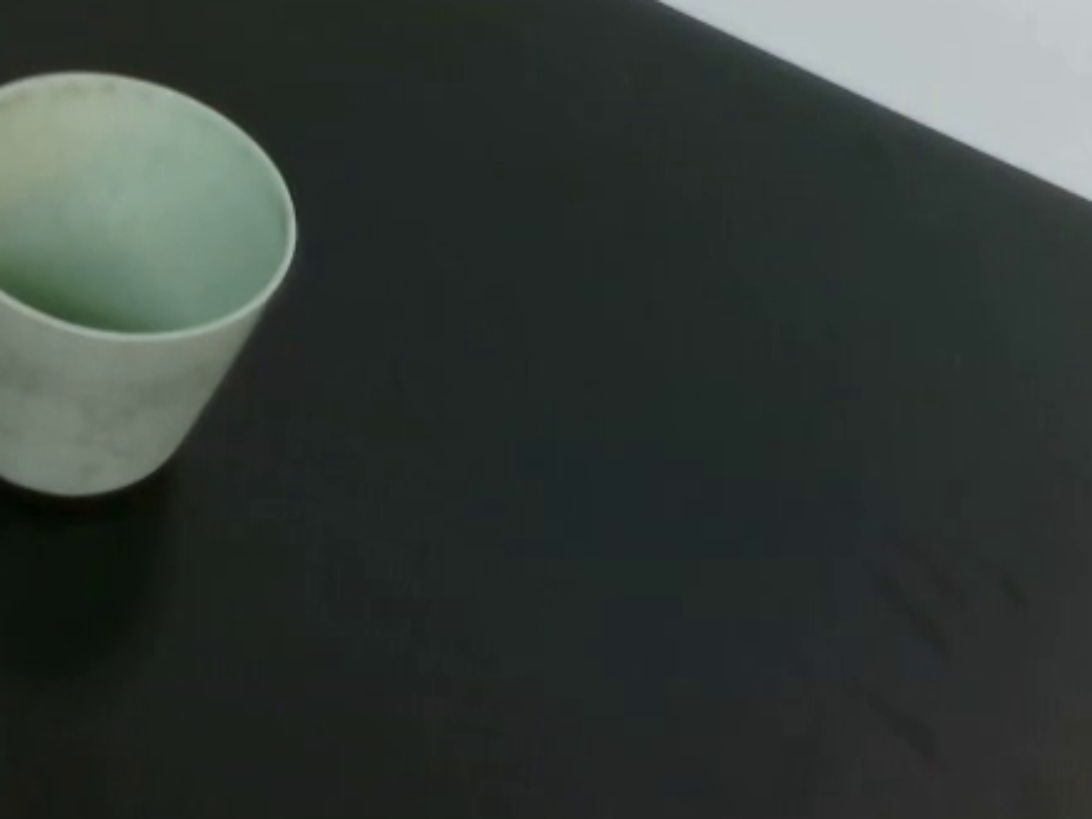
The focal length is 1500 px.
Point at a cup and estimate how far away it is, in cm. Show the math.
Location: (110, 222)
Edges: (100, 76), (131, 482)
Size in the image = √((131 − 100)² + (482 − 76)²) = 407 px
True size ≈ 10.5 cm
Depth = focal length × true size ÷ size in the image = 1500 × 10.5 ÷ 407 = 38.7 cm
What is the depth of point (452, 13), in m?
0.59
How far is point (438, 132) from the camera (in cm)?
54.5
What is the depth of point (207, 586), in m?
0.40
